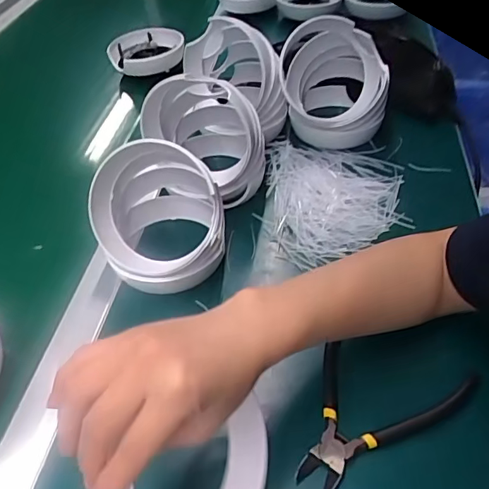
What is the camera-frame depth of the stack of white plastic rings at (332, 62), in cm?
60.0
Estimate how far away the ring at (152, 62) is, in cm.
77.3
